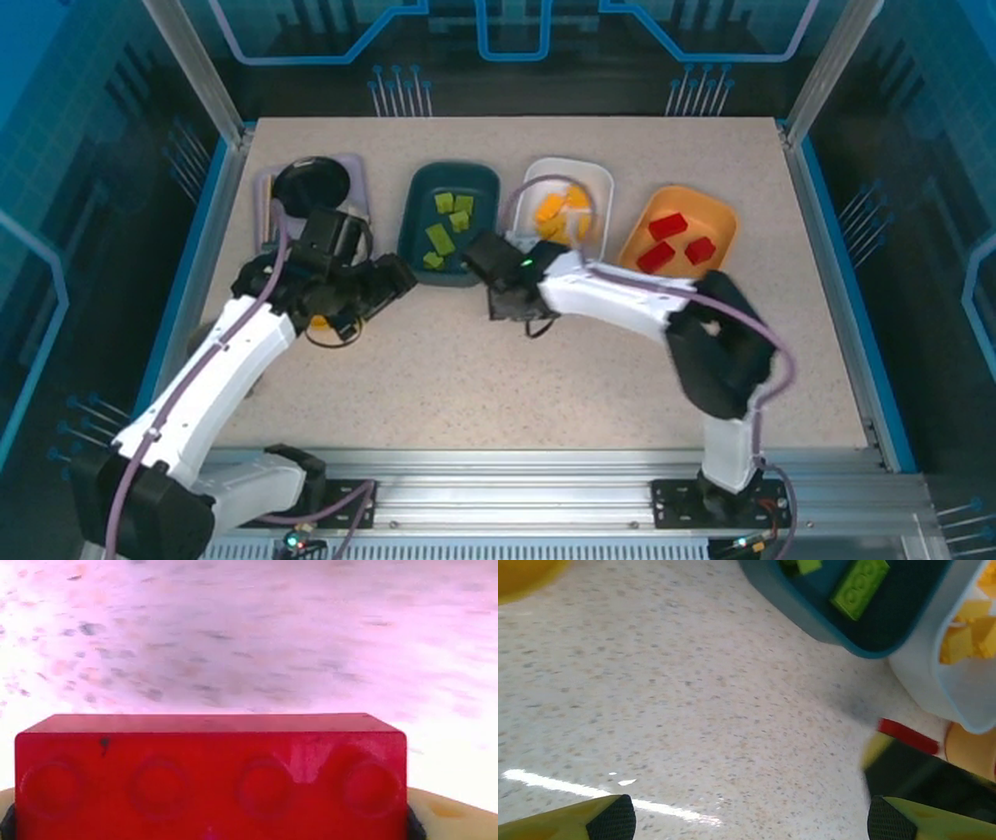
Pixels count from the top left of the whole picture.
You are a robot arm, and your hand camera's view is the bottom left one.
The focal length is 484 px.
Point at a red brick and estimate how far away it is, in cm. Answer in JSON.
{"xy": [211, 793], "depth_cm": 7.3}
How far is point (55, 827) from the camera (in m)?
0.07
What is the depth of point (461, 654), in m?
0.15
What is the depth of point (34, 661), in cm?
14.9
